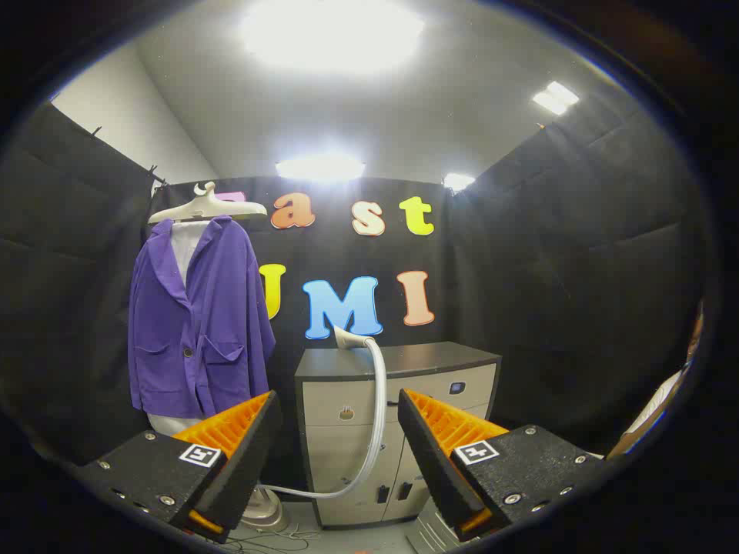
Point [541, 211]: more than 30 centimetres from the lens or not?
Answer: yes
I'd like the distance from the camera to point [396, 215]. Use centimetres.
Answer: Its depth is about 127.8 centimetres.
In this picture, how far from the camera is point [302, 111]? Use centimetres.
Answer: Approximately 204.0 centimetres.
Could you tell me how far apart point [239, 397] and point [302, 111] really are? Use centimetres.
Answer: I get 283.3 centimetres.
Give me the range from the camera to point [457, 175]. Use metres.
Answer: 3.008 metres or so.
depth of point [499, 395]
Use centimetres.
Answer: Estimated at 77.3 centimetres.
